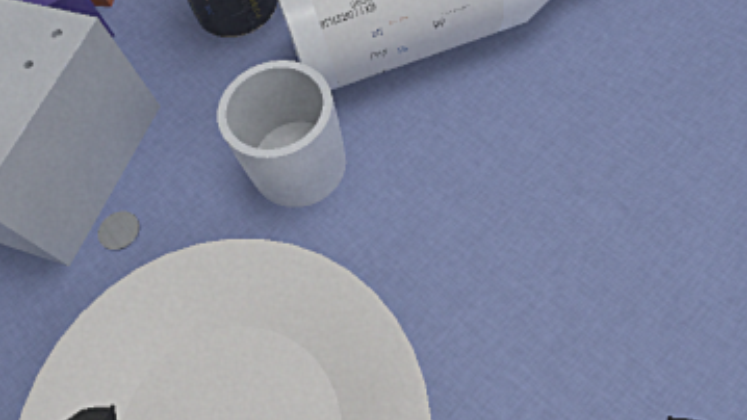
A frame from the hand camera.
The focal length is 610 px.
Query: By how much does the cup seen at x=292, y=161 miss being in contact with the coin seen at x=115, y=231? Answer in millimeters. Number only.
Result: 66
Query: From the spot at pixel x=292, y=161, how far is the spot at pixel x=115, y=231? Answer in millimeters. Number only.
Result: 117
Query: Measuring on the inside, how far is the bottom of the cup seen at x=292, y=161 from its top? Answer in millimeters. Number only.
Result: 46
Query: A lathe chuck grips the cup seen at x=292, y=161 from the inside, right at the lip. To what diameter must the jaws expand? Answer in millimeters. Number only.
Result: 47
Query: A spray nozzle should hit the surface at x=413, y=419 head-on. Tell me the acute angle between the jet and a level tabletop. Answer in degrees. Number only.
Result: 69
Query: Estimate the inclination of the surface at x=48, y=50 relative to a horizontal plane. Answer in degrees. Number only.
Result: 0
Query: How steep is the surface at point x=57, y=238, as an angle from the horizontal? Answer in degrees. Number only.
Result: 90
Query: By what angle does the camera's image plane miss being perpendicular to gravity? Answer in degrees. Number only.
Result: 27
